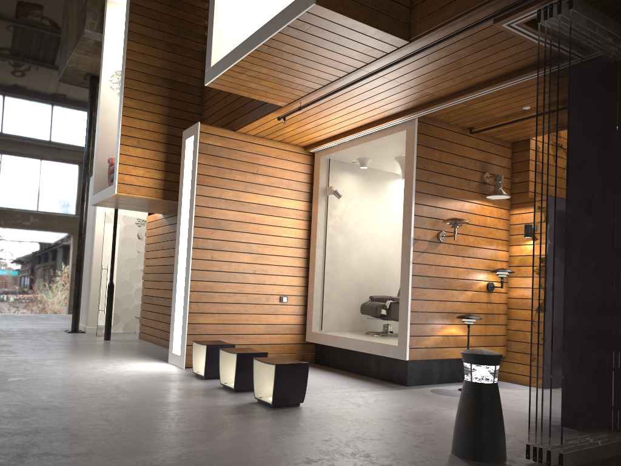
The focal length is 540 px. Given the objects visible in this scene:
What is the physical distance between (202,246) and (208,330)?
1.07m

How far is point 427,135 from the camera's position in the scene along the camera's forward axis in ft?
20.1

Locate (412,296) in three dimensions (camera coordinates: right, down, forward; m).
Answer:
(1.13, 0.40, 5.94)

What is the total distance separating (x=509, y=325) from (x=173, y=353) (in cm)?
430

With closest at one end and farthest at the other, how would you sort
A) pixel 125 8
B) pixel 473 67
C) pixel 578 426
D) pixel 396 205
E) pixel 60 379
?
1. pixel 578 426
2. pixel 473 67
3. pixel 60 379
4. pixel 396 205
5. pixel 125 8

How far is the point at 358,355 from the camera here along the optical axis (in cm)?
685

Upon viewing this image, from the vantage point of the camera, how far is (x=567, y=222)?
11.0 ft

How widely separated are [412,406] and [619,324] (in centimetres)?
200

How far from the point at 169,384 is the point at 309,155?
151 inches

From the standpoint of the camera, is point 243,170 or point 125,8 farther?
point 125,8

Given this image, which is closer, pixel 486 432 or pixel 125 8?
pixel 486 432

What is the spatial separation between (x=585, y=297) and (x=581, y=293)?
0.18ft

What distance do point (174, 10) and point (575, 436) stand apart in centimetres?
748

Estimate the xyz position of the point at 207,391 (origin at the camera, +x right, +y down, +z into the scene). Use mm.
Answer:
(-1009, 1286, 5243)

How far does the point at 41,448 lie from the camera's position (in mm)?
3256

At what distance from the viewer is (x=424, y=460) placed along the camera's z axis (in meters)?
3.39

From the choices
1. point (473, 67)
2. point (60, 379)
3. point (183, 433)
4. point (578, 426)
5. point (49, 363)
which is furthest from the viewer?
point (49, 363)

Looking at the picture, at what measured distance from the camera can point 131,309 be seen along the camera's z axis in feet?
35.1

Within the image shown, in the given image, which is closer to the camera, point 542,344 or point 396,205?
point 542,344

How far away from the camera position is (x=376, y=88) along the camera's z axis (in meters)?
5.34

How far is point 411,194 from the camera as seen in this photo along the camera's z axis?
5.98 meters

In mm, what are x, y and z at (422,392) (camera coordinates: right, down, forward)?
(1213, 1427, 5791)

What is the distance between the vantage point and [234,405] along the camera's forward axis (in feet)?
15.4
